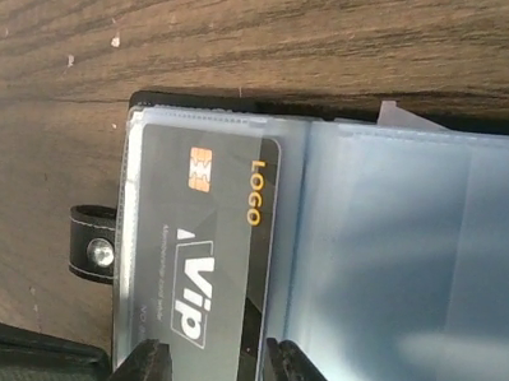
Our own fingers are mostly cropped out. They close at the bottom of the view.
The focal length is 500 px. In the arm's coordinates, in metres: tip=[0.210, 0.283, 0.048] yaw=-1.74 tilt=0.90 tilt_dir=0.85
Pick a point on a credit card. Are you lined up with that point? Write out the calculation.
Credit card: at (206, 255)
Where the gripper would land if lowered vertically: (294, 344)
Offset right in the image ≈ -0.026 m
Offset up in the image ≈ 0.017 m
Image right, in the arm's axes = (cos(yaw), sin(yaw)) = (cos(-1.74), sin(-1.74)) = (-0.168, -0.986)
Image up, in the arm's axes = (-sin(yaw), cos(yaw)) = (0.986, -0.168)
Move = offset right · image right + offset up · image up = -0.026 · (-0.168, -0.986) + 0.017 · (0.986, -0.168) = (0.021, 0.023) m
Target = tip + move = (0.210, 0.283) + (0.021, 0.023) = (0.231, 0.306) m
Distance to move = √(0.021² + 0.023²) = 0.031 m
Lined up (within 0.02 m)? 0.031 ≥ 0.02, so no
